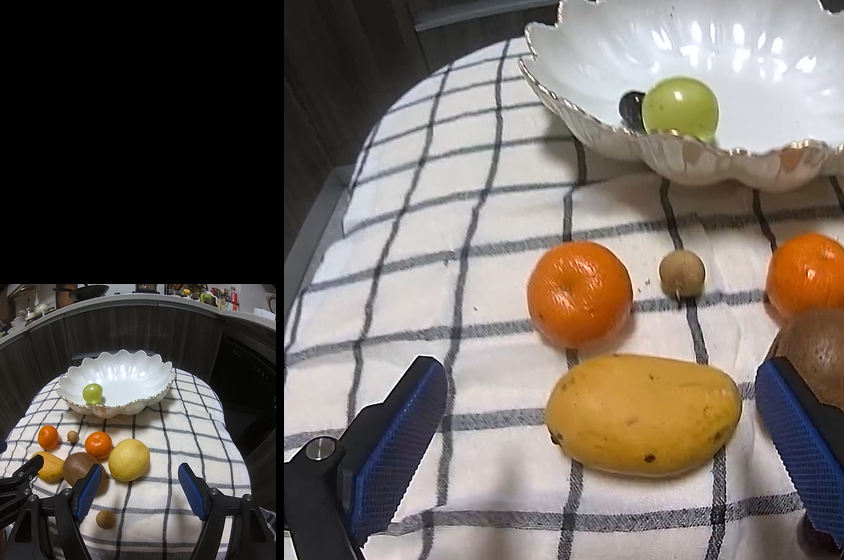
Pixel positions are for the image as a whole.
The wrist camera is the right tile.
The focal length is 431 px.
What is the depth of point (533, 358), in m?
0.20
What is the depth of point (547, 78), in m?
0.28
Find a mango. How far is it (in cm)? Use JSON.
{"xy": [643, 415], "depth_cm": 14.2}
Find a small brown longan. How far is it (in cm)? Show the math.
Position in the image: (681, 273)
Edges: (678, 250), (686, 300)
Apparent size = sqrt((686 - 678)^2 + (300 - 250)^2) = 51 px
Real size: about 2.5 cm
Depth = focal length * real size / apparent size = 431 * 2.5 / 51 = 21.1 cm
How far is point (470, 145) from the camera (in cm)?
31.5
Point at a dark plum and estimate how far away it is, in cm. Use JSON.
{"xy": [630, 105], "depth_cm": 28.0}
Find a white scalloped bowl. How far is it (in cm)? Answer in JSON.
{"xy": [817, 166], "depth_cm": 19.8}
